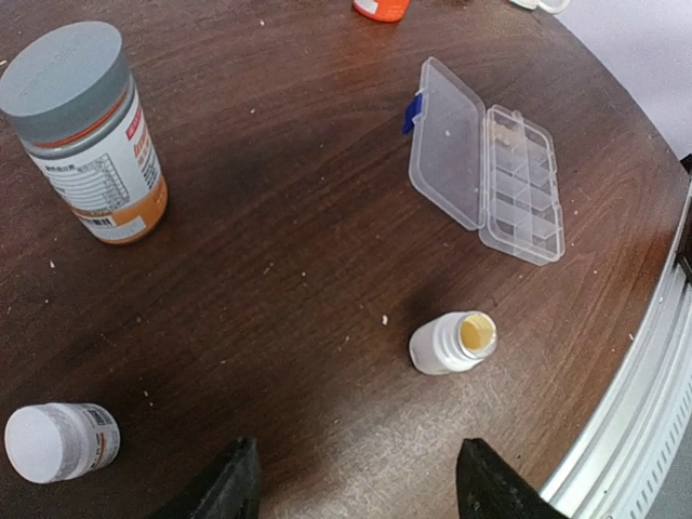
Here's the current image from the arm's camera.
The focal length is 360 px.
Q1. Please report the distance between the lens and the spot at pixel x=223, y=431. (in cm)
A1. Approximately 15.8 centimetres

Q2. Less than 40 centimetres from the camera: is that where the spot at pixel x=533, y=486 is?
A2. Yep

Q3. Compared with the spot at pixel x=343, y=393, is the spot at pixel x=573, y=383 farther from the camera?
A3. Yep

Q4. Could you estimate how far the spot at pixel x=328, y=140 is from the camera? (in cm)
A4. Approximately 23.1 centimetres

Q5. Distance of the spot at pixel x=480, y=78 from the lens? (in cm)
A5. Approximately 30.5 centimetres

